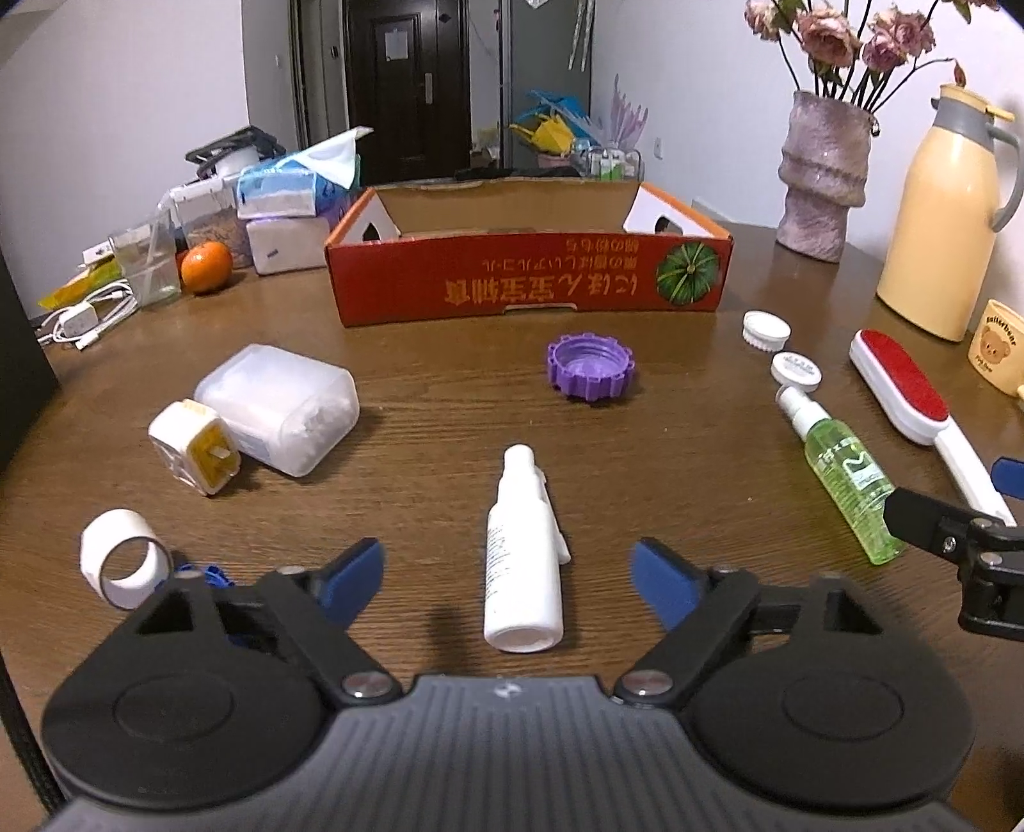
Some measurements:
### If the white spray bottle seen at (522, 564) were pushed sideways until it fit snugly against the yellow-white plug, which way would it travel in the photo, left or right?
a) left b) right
a

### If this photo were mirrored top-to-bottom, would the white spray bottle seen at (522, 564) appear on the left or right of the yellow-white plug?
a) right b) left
a

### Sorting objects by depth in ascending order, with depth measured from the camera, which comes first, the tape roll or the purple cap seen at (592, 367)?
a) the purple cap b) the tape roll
b

